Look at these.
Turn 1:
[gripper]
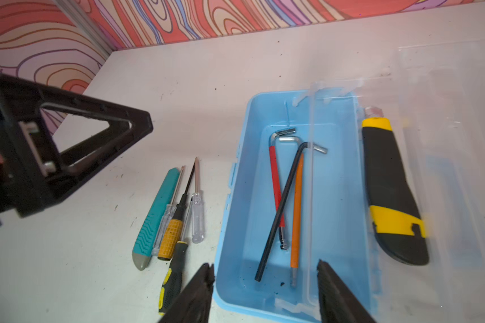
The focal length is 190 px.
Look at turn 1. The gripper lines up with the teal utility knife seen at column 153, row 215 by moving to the left.
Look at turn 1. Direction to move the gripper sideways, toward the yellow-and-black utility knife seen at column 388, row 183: right.
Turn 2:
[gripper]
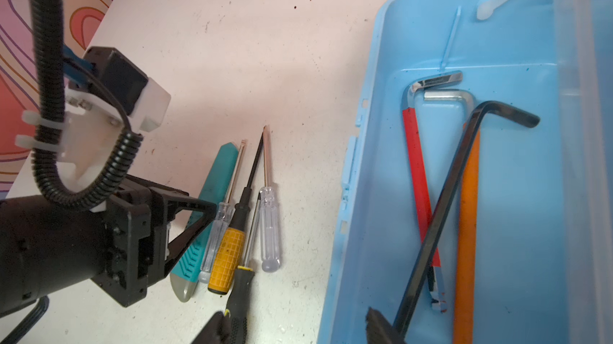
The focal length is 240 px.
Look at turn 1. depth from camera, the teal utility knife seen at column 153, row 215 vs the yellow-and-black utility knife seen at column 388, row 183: farther
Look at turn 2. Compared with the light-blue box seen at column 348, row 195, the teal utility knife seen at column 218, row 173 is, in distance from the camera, farther.
